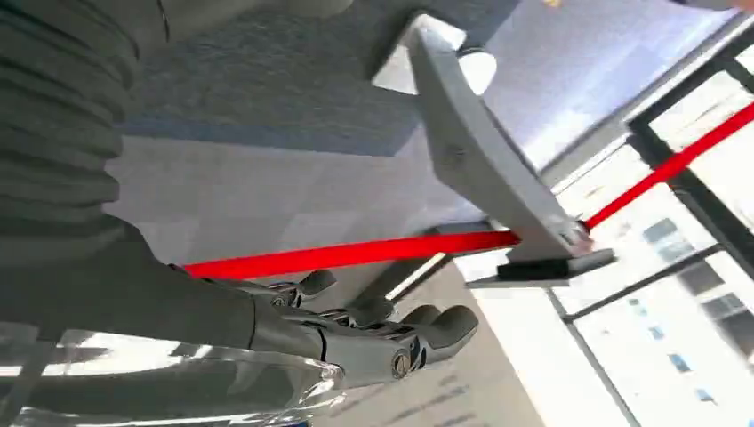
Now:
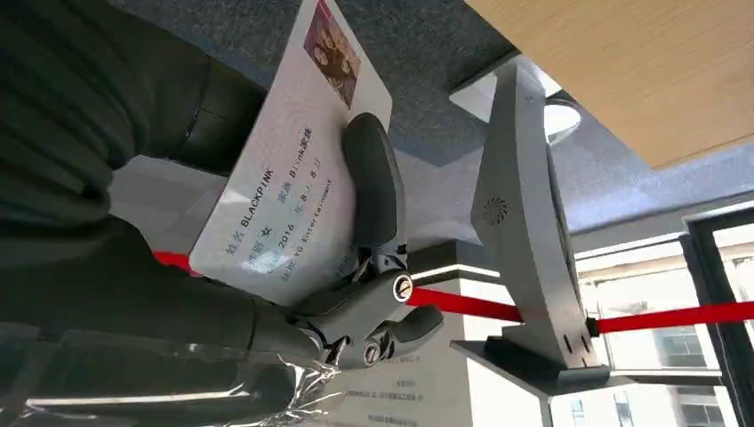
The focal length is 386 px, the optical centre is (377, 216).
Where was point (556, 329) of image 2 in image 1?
[550, 231]
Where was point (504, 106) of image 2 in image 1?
[422, 67]
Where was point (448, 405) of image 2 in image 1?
[495, 380]
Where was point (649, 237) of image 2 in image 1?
[601, 150]
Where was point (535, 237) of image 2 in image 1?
[498, 162]
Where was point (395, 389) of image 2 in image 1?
[439, 391]
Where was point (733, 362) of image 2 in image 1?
[719, 226]
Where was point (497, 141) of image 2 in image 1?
[430, 101]
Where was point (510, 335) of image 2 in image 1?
[516, 258]
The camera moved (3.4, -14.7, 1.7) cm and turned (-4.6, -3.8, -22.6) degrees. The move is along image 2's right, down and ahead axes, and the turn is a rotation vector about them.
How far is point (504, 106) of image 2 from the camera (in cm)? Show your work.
Same point in image 1: (422, 67)
Lens distortion: small
Corrected for the turn = (422, 67) rotated by (4.6, 3.8, 22.6) degrees = (512, 64)
Parallax in y = 64 - 106 = -42 px
Pixels from centre = 64 - 216 = -152 px
Depth = (focal length * move down - pixels from centre * move ahead) / parallax = (386 * (-14.7) - (-152) * 1.7) / (-42) = (-5674.2 - (-258.4)) / (-42) = -5415.8 / (-42) = 128.9 cm
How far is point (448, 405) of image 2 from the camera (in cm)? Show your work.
Same point in image 1: (495, 380)
Lens distortion: small
Corrected for the turn = (495, 380) rotated by (4.6, 3.8, 22.6) degrees = (453, 384)
Parallax in y = 384 - 405 = -21 px
Pixels from centre = 384 - 216 = 168 px
Depth = (focal length * move down - pixels from centre * move ahead) / parallax = (386 * (-14.7) - 168 * 1.7) / (-21) = (-5674.2 - 285.6) / (-21) = -5959.8 / (-21) = 283.8 cm
